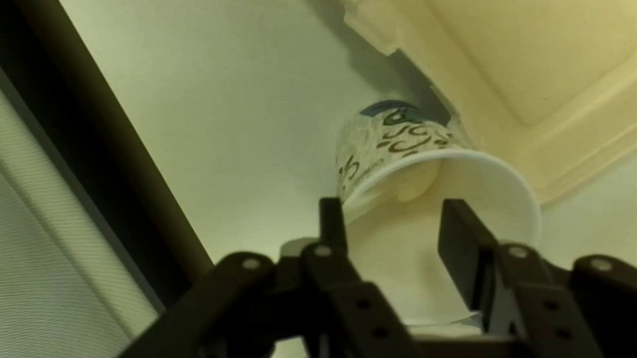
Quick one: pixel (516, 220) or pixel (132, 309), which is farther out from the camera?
Pixel (132, 309) is farther.
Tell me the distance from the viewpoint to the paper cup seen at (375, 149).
Roughly 22 centimeters.
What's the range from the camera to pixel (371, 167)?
Its depth is about 20 centimeters.
